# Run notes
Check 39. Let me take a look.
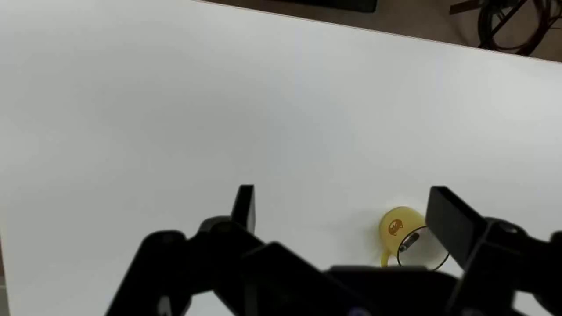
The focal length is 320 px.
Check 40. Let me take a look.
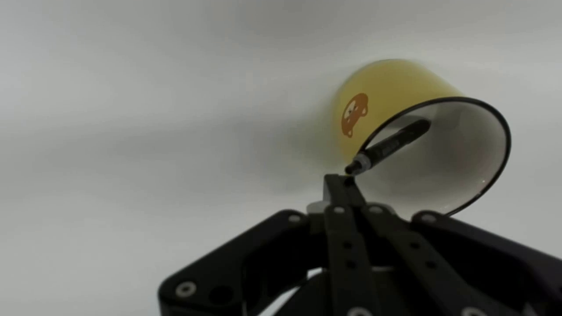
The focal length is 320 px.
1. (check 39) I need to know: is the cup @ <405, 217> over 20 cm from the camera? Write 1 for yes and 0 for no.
1
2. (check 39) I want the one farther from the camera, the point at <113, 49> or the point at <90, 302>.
The point at <90, 302> is further.
